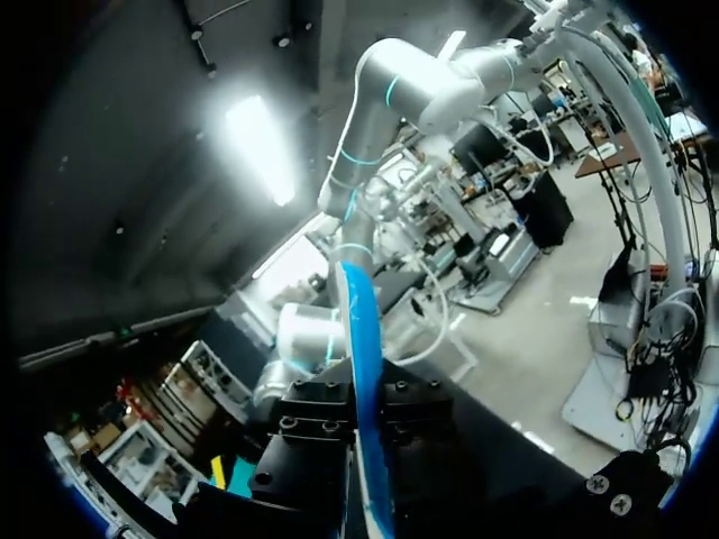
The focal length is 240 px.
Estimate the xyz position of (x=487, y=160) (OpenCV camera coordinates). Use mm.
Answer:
(1032, -992, 1668)

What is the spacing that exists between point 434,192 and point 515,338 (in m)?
1.209

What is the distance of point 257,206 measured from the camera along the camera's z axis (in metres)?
3.707

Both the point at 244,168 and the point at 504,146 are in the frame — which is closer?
the point at 504,146

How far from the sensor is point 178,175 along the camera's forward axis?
186.0cm

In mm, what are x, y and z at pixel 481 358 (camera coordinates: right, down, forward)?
(744, 533, 1342)

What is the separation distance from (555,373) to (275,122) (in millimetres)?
3392

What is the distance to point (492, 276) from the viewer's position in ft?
6.143

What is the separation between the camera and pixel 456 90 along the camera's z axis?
23.8 centimetres

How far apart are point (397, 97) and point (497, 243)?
170.6 centimetres

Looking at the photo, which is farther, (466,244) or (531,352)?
(466,244)

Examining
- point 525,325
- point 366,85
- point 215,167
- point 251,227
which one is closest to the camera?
point 366,85

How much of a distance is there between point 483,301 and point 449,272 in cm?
138.6

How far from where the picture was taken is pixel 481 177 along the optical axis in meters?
1.867

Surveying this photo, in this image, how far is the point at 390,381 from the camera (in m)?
0.089

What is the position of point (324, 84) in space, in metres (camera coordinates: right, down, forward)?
(-0.504, -2.301, 2.140)

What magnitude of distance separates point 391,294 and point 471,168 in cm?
145.5

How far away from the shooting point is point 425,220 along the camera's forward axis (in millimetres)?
3731

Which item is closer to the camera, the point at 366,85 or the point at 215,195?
the point at 366,85

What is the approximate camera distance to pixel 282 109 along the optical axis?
7.038 feet

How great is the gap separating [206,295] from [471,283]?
5026mm

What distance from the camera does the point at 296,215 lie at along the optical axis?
14.999ft

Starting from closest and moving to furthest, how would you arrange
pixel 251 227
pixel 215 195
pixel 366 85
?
pixel 366 85, pixel 215 195, pixel 251 227
